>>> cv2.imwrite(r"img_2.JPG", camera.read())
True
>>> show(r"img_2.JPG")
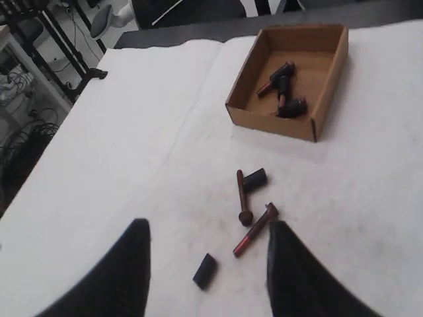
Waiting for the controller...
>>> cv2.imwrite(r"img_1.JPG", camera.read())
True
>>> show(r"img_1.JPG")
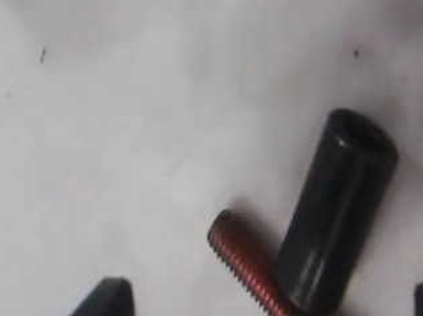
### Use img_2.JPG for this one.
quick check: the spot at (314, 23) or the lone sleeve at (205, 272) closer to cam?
the lone sleeve at (205, 272)

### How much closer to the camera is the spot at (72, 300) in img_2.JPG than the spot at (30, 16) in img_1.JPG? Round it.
11 cm

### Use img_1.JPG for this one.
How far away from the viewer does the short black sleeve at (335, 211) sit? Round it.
15 cm

